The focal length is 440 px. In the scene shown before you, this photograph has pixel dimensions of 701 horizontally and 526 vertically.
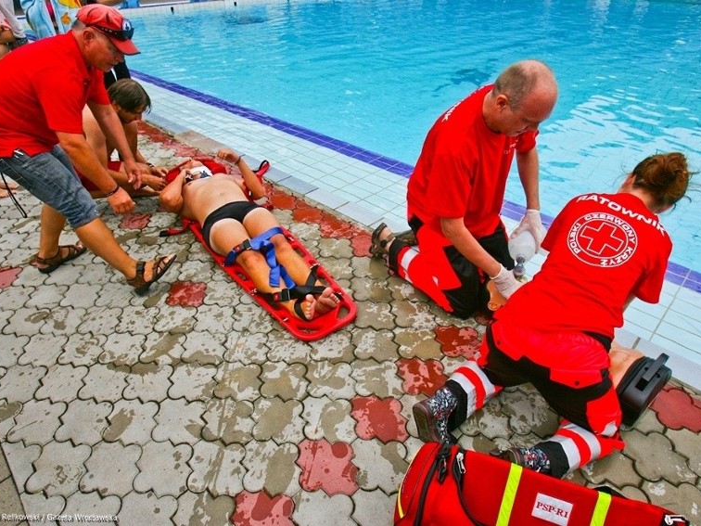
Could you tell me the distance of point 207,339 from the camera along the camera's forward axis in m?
2.88

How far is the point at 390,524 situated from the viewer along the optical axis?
1944 mm

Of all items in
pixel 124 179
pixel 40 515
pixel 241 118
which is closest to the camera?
pixel 40 515

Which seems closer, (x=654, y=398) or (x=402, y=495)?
(x=402, y=495)

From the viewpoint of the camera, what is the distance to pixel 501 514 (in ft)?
5.42

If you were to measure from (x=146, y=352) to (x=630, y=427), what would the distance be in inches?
111

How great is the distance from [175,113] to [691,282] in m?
7.03

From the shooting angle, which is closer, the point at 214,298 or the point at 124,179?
the point at 214,298

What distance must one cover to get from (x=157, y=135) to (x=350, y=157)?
2.75 metres

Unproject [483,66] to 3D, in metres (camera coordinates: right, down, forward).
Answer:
(3.09, -4.57, 10.20)

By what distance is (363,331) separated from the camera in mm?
2910

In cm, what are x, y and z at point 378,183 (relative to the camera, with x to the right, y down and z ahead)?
(31, -87, 478)

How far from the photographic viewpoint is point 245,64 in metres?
10.9

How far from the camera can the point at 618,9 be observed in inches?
590

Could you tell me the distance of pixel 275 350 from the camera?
2.79m

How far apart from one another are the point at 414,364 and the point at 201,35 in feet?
47.5

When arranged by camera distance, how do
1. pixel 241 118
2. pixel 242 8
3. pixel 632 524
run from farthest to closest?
pixel 242 8 → pixel 241 118 → pixel 632 524

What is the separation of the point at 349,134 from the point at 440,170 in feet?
17.4

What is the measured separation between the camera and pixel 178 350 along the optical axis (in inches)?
111

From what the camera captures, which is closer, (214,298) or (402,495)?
(402,495)

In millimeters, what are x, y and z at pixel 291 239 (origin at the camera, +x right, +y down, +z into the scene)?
(-474, -187, 3548)

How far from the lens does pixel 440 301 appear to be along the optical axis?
9.92ft

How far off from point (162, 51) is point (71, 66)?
36.5ft
